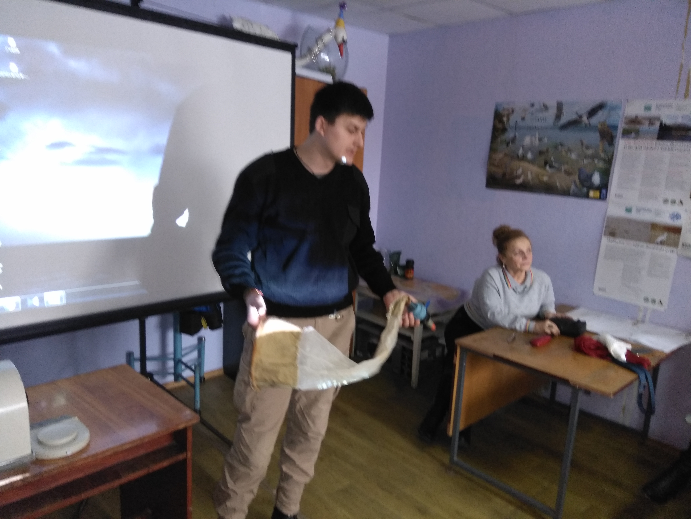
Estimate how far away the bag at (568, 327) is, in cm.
235.0
